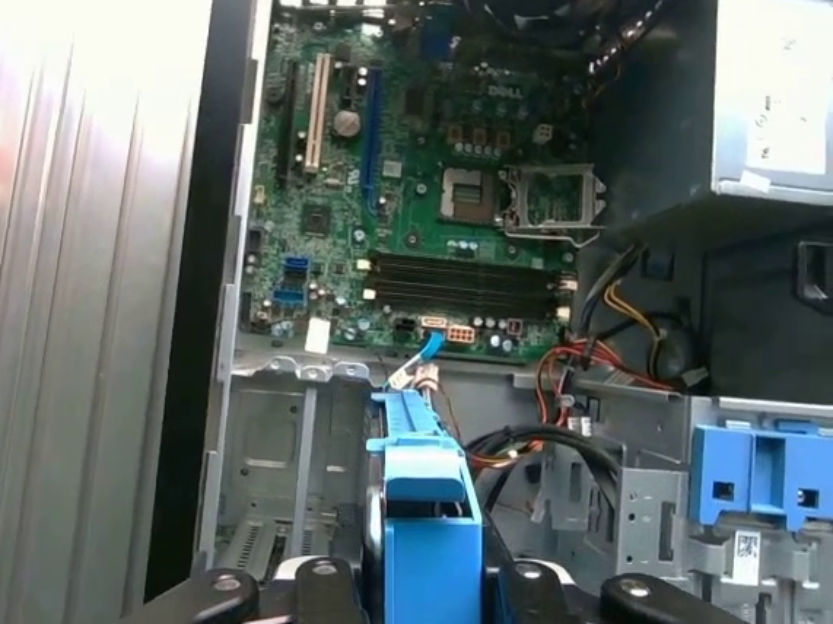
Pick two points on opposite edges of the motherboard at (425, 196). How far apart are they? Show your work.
Physical size ≈ 24.3 cm
Edge pixels: (410, 347), (445, 14)
Size in the image = √((445 - 410)² + (347 - 14)²) = 335 px
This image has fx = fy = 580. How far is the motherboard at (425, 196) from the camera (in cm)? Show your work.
Depth = focal length × physical size / size in the image = 580 × 24.3 / 335 = 42.1 cm
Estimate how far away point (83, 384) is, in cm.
42.0
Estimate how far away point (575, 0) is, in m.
0.348
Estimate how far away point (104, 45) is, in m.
0.440
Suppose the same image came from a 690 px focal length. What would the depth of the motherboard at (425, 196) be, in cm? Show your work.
Depth = focal length × physical size / size in the image = 690 × 24.3 / 335 = 50.1 cm
